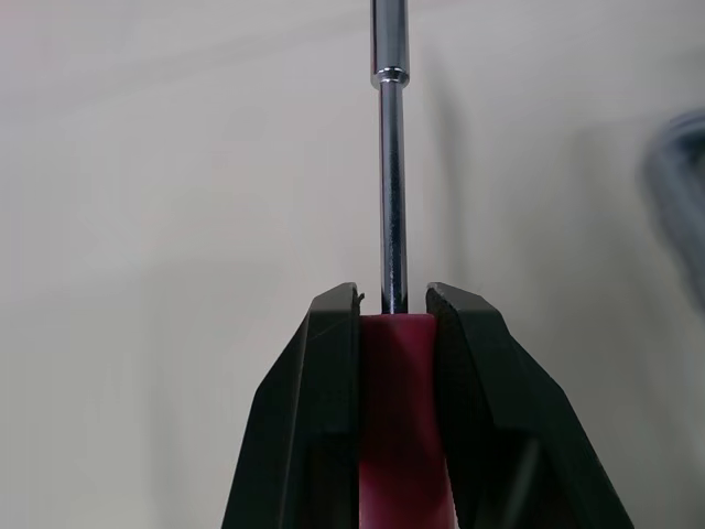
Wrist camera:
1. Report the depth value at the screwdriver near (388, 165). Report lengths in centimeters. Leave out the unit.
9.4
2. what's the gap in depth from the spot at pixel (387, 130) to the spot at pixel (668, 166)
Report lengths in centimeters. Leave out the unit.
5.5
3. Measure how far the spot at pixel (668, 166) and the screwdriver near (388, 165) are from each other. Report lengths in centimeters. Leave out the unit.
11.6
